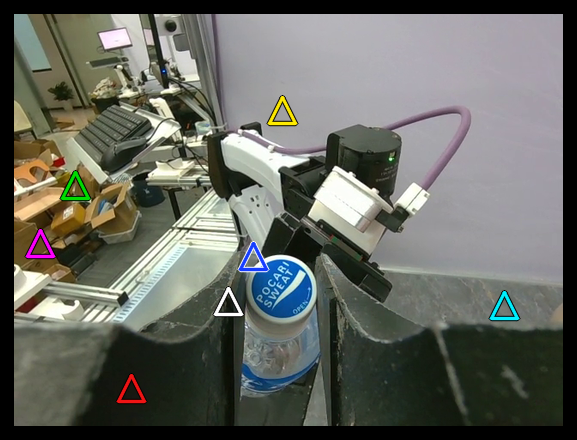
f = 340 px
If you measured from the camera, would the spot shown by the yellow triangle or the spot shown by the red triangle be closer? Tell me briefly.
Pretty sure it's the spot shown by the red triangle.
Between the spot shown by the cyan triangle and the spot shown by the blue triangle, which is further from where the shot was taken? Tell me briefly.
The spot shown by the blue triangle is the more distant one.
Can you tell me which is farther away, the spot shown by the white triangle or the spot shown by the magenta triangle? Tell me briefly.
The spot shown by the magenta triangle, by depth.
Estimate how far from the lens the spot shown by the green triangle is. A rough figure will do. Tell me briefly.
Roughly 289 centimetres from the viewpoint.
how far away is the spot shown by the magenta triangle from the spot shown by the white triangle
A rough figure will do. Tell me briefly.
Just about 252 centimetres.
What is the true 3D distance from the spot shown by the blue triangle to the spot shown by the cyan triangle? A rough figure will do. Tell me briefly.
Around 60 centimetres, point to point.
